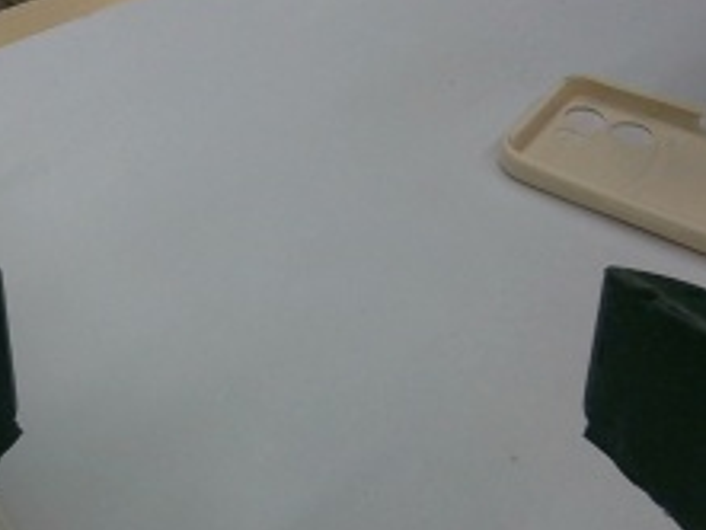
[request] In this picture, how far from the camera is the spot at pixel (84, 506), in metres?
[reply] Roughly 0.194 metres.
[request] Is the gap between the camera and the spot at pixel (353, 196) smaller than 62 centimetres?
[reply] Yes.
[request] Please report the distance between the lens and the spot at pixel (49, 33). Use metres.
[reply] Roughly 0.400 metres.
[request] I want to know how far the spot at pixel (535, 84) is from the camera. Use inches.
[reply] Roughly 14.7 inches.
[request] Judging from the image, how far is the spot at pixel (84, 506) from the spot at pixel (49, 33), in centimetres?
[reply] Roughly 31.6 centimetres.
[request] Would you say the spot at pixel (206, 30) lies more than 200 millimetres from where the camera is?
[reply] Yes.
